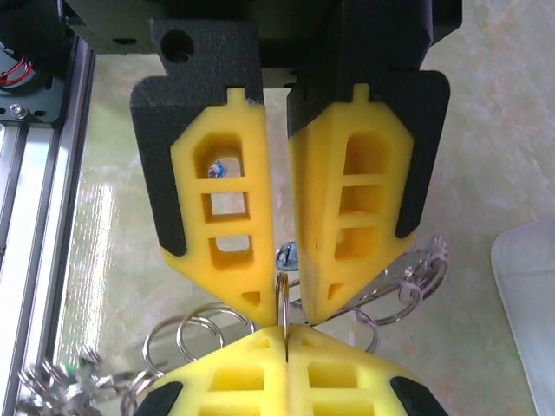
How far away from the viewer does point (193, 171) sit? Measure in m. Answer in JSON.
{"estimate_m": 0.07}
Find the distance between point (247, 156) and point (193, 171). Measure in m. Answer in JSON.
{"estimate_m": 0.01}
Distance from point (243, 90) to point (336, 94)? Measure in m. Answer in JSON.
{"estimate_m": 0.02}
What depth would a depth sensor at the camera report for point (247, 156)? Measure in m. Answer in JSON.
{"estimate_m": 0.07}
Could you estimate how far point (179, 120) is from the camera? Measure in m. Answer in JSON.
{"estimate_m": 0.07}
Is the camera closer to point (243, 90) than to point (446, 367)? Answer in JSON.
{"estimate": true}
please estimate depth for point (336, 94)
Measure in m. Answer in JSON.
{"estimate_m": 0.07}
